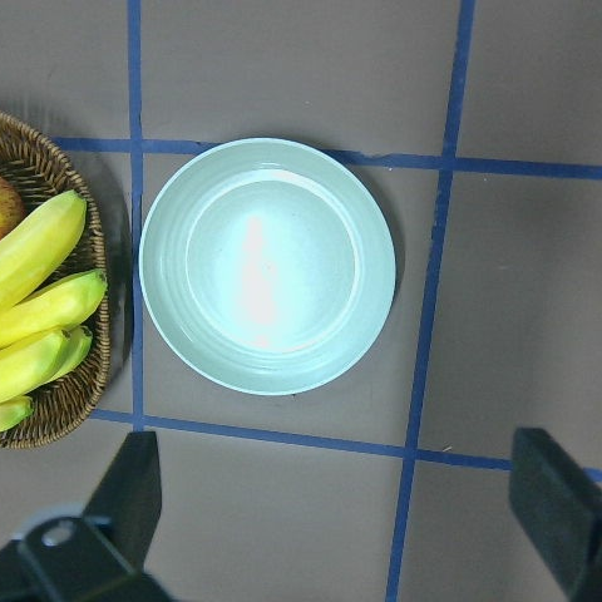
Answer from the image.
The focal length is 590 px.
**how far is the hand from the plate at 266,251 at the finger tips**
Around 31 cm.

